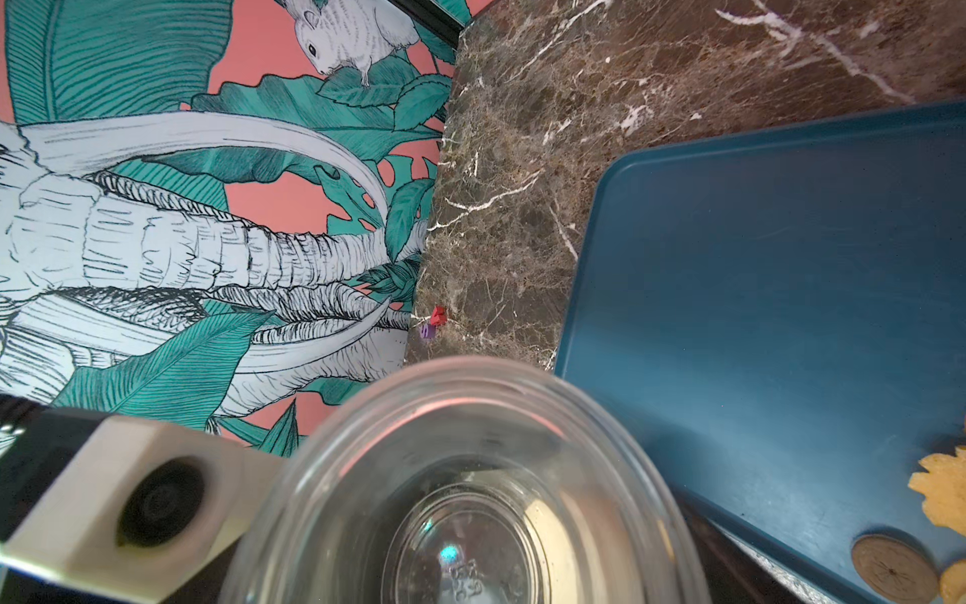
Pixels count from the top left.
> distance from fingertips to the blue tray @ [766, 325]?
0.256 m.
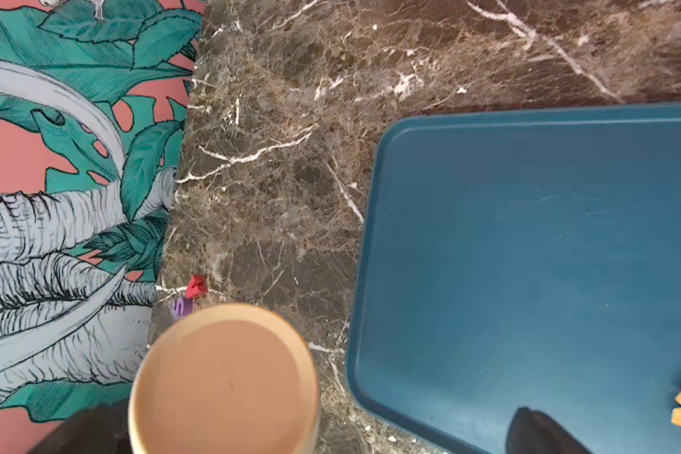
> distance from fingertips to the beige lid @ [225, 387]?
0.092 m.
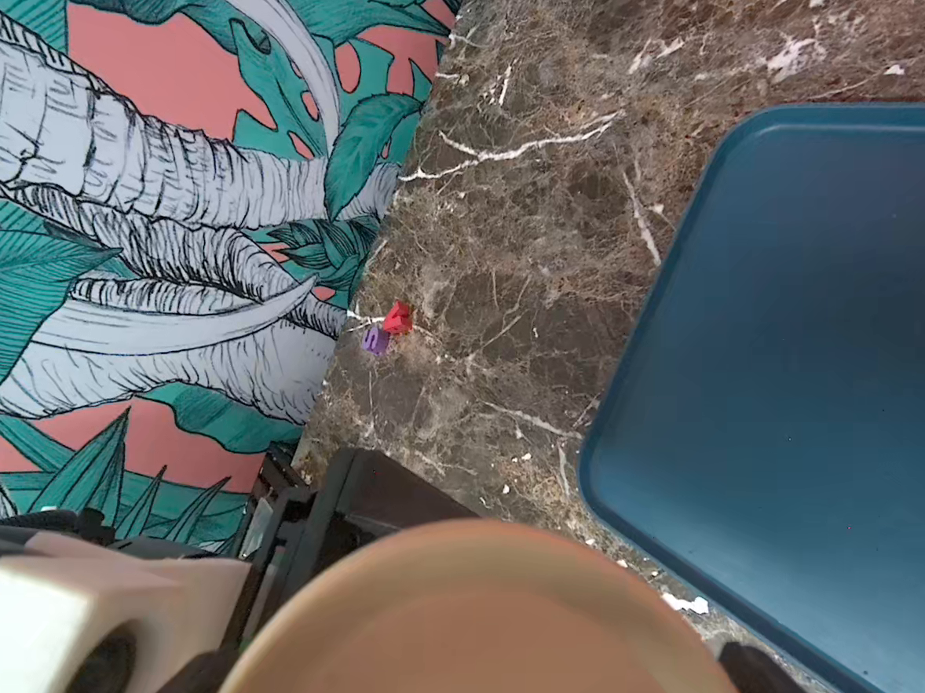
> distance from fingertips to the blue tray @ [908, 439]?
0.273 m.
